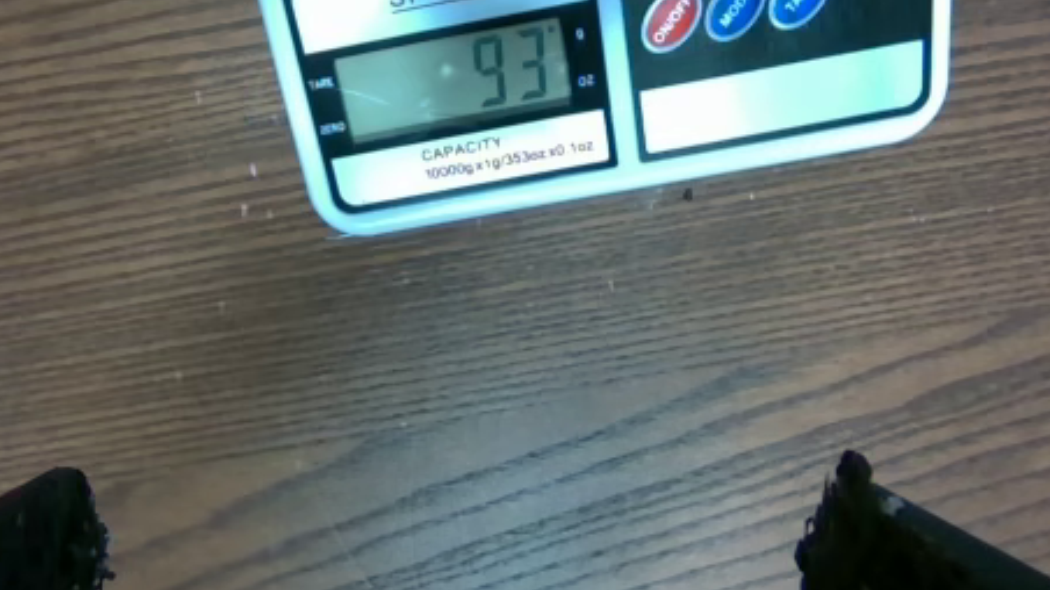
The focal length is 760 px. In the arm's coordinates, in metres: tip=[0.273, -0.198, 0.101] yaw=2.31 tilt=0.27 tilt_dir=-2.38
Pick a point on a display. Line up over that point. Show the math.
Display: at (470, 75)
Where the gripper would land: (470, 298)
Error right in the picture ≈ -0.001 m
Error up in the picture ≈ 0.057 m
Picture right, in the arm's axes = (cos(yaw), sin(yaw)) = (cos(2.31), sin(2.31)) = (-0.674, 0.739)
Picture up, in the arm's axes = (-sin(yaw), cos(yaw)) = (-0.739, -0.674)
Move = error right × picture right + error up × picture up = -0.001 × (-0.674, 0.739) + 0.057 × (-0.739, -0.674) = (-0.041, -0.039) m
Target = tip + move = (0.273, -0.198) + (-0.041, -0.039) = (0.232, -0.237) m
Distance to move = √((-0.041)² + (-0.039)²) = 0.057 m
Already lined up (within 0.02 m)? 0.057 ≥ 0.02, so no
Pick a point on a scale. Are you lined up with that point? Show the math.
Scale: at (593, 12)
Where the gripper would land: (470, 298)
Error right in the picture ≈ 0.027 m
Error up in the picture ≈ 0.071 m
Picture right, in the arm's axes = (cos(yaw), sin(yaw)) = (cos(2.31), sin(2.31)) = (-0.674, 0.739)
Picture up, in the arm's axes = (-sin(yaw), cos(yaw)) = (-0.739, -0.674)
Move = error right × picture right + error up × picture up = 0.027 × (-0.674, 0.739) + 0.071 × (-0.739, -0.674) = (-0.071, -0.028) m
Target = tip + move = (0.273, -0.198) + (-0.071, -0.028) = (0.202, -0.226) m
Distance to move = √((-0.071)² + (-0.028)²) = 0.076 m
Lined up (within 0.02 m)? 0.076 ≥ 0.02, so no
